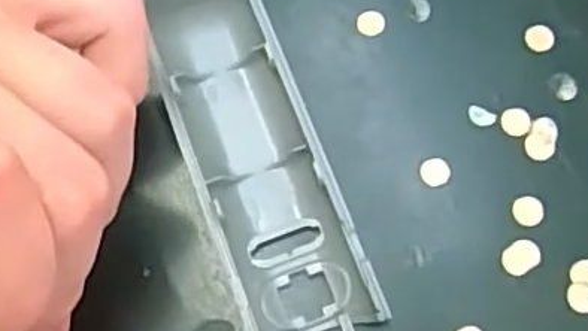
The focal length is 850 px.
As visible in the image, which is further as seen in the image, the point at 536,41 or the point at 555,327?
the point at 536,41

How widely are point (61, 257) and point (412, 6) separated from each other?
13.1 centimetres

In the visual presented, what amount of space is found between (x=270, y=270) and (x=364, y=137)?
4.5 cm

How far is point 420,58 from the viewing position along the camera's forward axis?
23.9 cm

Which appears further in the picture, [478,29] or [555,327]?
[478,29]

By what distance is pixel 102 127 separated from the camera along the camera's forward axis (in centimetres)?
16.6

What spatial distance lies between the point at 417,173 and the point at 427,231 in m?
0.016

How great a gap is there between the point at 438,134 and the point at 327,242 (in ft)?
0.142

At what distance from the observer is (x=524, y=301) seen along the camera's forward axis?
218 millimetres

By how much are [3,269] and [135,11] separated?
3.12 inches

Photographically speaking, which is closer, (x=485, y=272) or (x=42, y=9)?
(x=42, y=9)

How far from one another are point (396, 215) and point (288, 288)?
0.034 m

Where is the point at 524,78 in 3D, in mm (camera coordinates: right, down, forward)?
(64, -24, 235)

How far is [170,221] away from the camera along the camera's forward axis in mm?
257

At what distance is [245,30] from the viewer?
0.780 feet

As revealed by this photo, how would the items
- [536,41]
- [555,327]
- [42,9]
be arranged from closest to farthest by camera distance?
1. [42,9]
2. [555,327]
3. [536,41]

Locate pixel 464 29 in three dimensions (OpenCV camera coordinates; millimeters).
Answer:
(49, -39, 241)

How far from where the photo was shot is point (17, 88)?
0.530 ft

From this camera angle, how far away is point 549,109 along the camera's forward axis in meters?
0.233

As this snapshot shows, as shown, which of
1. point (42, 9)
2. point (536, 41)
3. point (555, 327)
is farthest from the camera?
point (536, 41)

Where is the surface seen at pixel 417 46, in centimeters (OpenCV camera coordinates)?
(3.5, -3.4, 24.1)

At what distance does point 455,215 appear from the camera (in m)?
0.225

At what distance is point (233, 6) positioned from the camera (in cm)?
23.8
